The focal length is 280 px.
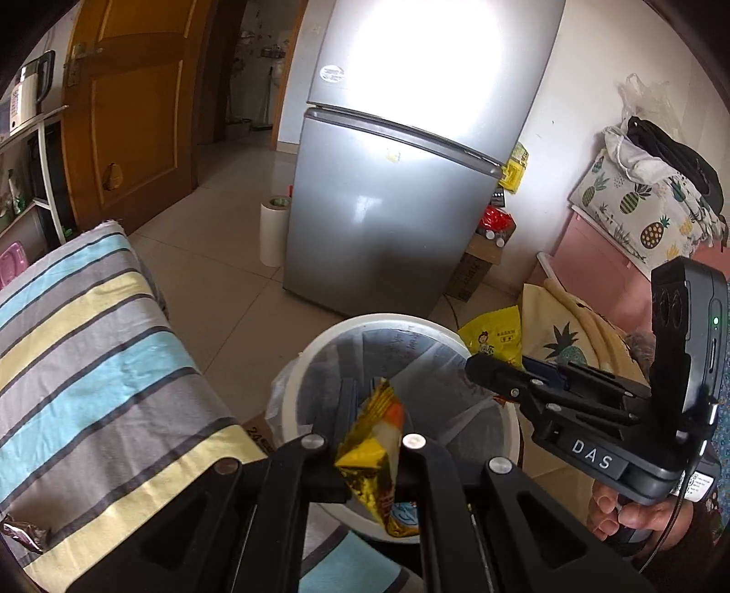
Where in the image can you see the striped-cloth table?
(82, 356)

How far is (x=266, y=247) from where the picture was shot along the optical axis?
3.185 feet

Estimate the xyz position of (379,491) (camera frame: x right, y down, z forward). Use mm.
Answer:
(5, 48, 65)

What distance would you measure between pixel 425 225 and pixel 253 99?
3.218 metres

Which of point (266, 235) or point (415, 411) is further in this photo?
point (266, 235)

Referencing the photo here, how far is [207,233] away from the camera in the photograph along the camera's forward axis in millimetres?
1089

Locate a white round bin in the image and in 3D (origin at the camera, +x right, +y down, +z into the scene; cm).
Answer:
(412, 321), at (6.0, 0.9, 32.1)

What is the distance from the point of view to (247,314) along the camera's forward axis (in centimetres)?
84.5

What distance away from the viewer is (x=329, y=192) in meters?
0.641

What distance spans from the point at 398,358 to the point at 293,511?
30.9cm

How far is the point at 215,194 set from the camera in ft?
4.462

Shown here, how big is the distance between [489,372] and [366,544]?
132 mm

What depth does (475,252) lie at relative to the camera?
3.105ft

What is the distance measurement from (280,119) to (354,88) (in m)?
2.014

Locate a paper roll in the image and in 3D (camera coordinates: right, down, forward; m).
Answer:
[273,232], at (-0.305, -0.282, 0.917)

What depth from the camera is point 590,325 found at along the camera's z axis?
17.95 inches

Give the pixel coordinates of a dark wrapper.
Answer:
(21,536)

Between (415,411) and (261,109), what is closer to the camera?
(415,411)

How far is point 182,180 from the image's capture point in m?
1.182

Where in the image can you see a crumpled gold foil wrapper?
[372, 449]

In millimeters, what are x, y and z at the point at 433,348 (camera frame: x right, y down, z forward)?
(87, 42, 330)

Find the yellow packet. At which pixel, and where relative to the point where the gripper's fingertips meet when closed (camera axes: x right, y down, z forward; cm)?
(495, 335), offset (8.1, -2.2, 2.4)

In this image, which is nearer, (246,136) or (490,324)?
(490,324)
